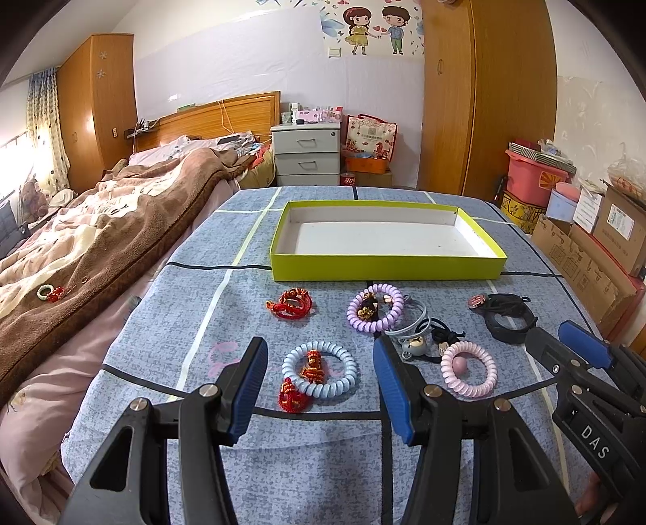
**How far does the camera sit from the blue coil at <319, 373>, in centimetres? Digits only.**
17.0

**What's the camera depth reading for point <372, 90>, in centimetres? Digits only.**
137.4

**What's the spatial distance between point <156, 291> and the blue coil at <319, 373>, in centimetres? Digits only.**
20.6

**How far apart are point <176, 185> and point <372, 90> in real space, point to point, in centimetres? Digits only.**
148.2

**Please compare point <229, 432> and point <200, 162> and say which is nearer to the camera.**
point <229, 432>

